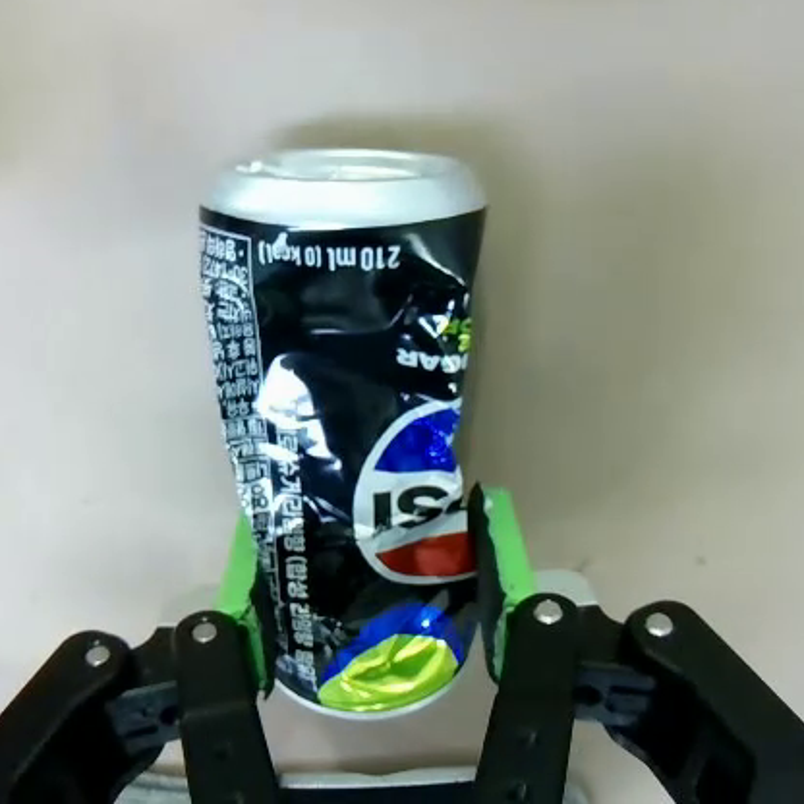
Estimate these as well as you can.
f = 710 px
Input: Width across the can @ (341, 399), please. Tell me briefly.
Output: The can @ (341, 399) is roughly 0.040 metres across.
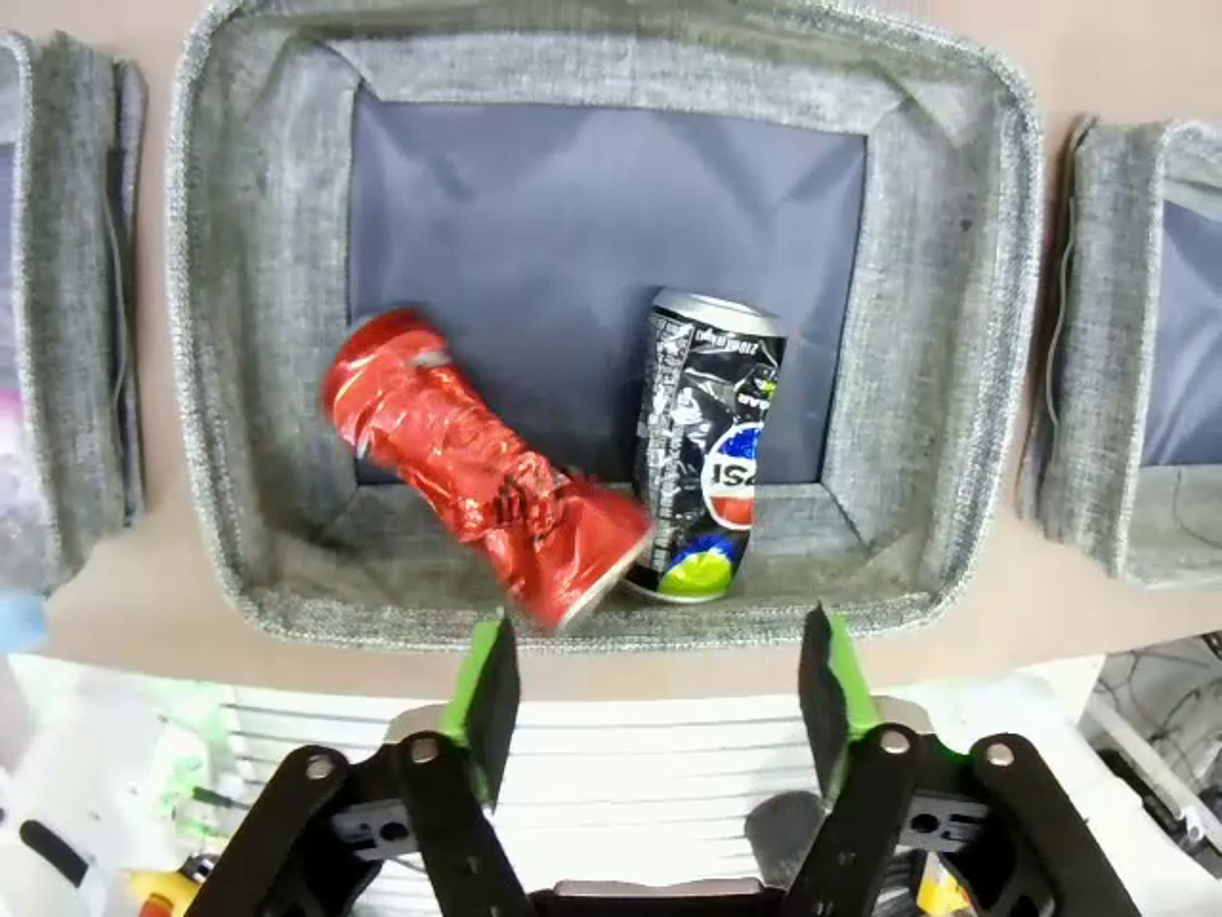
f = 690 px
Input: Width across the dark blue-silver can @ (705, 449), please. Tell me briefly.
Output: The dark blue-silver can @ (705, 449) is roughly 0.044 metres across.
